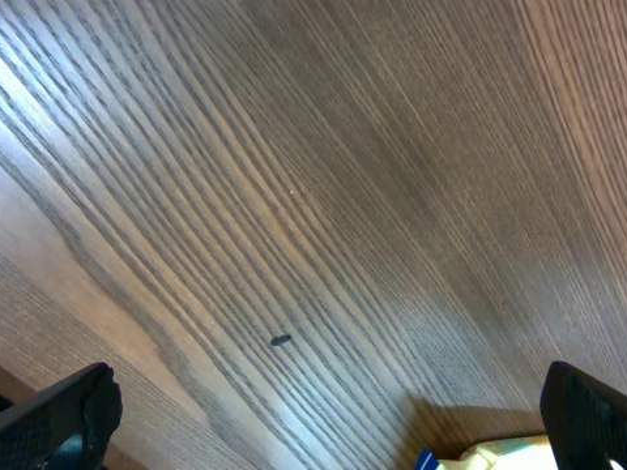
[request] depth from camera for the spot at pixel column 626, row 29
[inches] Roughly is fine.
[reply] 7
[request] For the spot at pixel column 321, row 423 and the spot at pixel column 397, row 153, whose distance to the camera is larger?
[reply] spot at pixel column 321, row 423
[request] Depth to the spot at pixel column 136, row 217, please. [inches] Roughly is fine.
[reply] 9
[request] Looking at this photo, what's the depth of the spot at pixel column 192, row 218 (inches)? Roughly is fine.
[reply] 9
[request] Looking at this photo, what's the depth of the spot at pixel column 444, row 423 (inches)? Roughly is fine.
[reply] 11
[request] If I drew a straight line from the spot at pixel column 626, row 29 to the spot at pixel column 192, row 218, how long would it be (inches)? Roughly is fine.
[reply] 9
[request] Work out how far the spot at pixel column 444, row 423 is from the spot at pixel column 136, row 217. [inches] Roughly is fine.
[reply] 9
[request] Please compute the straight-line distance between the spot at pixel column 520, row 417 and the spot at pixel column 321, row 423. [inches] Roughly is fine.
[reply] 5
